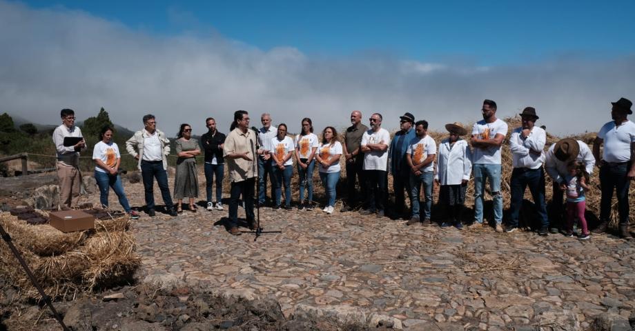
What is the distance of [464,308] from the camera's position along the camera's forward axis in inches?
176

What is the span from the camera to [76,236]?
4.96 meters

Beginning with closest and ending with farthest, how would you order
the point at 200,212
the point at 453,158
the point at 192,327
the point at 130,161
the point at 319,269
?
the point at 192,327, the point at 319,269, the point at 453,158, the point at 200,212, the point at 130,161

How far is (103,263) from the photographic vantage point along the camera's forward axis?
4973 millimetres

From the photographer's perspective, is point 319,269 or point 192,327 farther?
point 319,269

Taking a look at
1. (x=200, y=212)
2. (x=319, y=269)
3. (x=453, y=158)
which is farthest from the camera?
(x=200, y=212)

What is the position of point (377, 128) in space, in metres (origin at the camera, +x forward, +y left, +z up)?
(8.88, -1.25, 0.78)

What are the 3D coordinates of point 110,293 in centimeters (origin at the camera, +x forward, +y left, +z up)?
(514, 252, -156)

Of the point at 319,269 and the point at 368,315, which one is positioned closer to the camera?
the point at 368,315

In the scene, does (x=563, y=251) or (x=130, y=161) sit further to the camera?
(x=130, y=161)

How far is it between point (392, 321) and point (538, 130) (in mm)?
4717

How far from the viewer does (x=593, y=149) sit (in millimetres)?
7477

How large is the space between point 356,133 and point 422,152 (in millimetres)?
1718

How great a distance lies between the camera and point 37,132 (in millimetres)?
38344

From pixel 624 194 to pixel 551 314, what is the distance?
3.83 meters

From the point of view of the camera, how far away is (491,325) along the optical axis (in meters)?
4.11

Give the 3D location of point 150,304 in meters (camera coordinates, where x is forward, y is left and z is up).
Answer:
(4.77, 1.88, -1.57)

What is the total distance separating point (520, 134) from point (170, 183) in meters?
12.3

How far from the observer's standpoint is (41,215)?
5723mm

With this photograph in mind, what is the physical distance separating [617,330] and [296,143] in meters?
6.98

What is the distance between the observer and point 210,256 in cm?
629

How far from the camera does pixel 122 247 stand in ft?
17.2

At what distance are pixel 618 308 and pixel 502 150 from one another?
654cm
